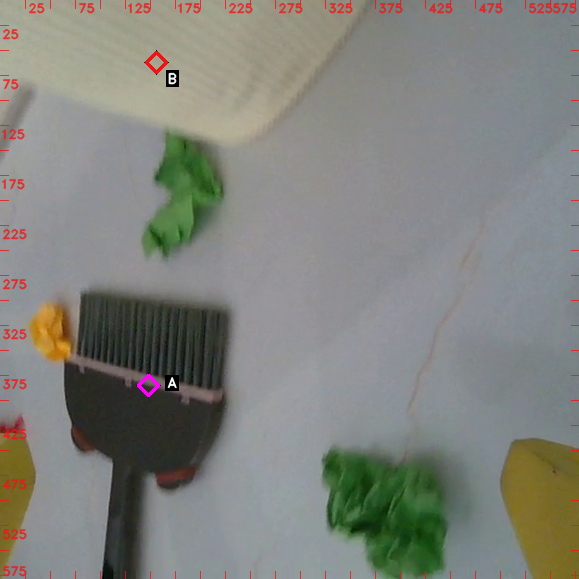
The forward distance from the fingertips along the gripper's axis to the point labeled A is 0.19 metres.
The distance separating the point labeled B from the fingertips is 0.18 metres.
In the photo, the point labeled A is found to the left of the gripper.
